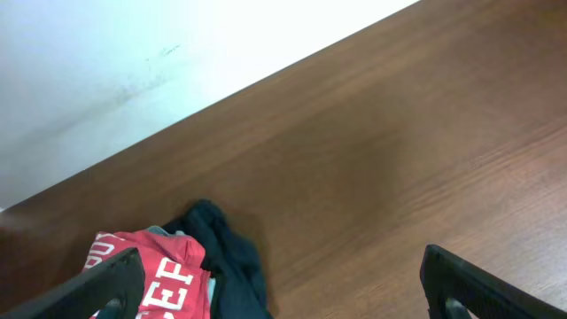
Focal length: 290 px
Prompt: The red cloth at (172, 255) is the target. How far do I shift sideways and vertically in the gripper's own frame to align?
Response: The gripper should go 0.172 m left and 0.253 m down.

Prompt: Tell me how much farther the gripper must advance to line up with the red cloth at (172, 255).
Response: Approximately 0.259 m.

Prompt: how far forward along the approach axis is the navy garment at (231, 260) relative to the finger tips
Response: 0.275 m forward.

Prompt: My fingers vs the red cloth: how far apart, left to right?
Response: About 0.172 m left, I think.

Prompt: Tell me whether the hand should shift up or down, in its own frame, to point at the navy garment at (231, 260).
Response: Move down.

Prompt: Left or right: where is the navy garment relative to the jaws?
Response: From what I can see, left.

